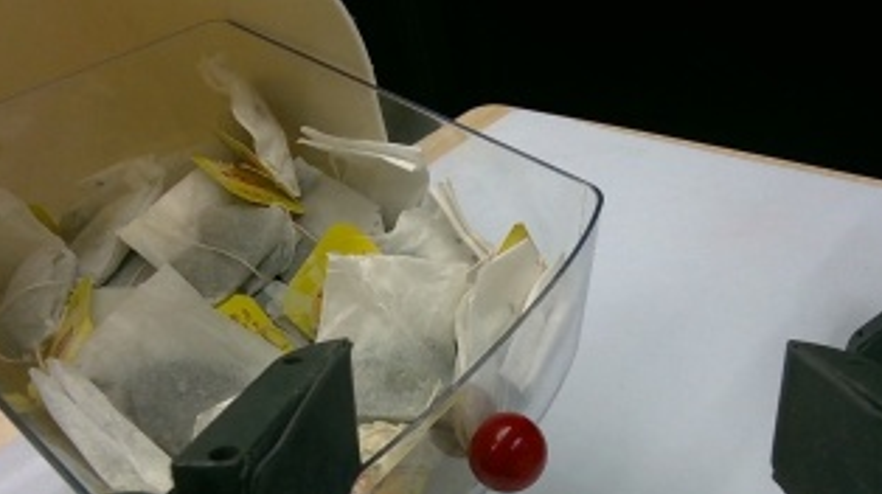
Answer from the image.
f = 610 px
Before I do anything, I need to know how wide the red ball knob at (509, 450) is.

About 1.6 cm

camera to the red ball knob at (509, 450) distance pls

About 12.8 cm

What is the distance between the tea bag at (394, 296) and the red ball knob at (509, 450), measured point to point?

About 5.2 cm

